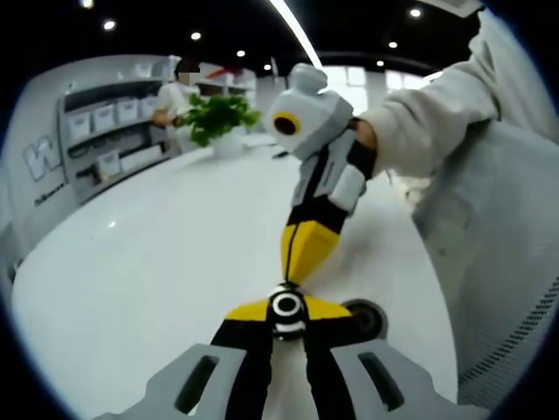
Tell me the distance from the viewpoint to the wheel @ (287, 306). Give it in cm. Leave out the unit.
11.5
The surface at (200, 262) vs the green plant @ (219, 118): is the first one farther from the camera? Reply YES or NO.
NO
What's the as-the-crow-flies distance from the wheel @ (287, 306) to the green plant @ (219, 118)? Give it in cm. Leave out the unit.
73.3
